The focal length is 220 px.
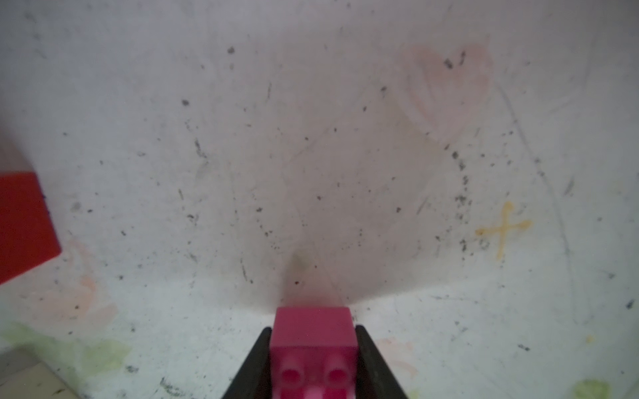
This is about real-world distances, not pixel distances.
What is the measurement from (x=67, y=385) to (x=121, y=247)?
8.2 cm

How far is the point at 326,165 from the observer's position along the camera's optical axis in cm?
8.9

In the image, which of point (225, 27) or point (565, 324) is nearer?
point (225, 27)

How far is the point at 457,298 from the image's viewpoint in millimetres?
112

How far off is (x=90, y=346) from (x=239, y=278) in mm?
80

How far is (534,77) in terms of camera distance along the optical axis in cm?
8.5

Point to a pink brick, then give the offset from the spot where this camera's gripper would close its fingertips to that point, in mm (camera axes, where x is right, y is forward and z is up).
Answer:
(313, 331), offset (-1, -12, 8)

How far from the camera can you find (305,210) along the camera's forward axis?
94 mm

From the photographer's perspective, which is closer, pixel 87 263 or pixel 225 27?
pixel 225 27

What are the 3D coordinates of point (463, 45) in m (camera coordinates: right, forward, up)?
(0.054, 0.080, 0.055)

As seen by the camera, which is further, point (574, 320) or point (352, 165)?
point (574, 320)

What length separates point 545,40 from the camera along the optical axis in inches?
3.21

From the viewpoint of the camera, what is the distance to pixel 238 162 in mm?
86

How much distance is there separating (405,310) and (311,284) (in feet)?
0.16

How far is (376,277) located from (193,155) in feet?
0.30

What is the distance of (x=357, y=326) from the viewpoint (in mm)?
90

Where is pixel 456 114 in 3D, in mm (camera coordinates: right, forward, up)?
(56, 87, 34)

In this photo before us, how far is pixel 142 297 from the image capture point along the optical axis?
0.10 m
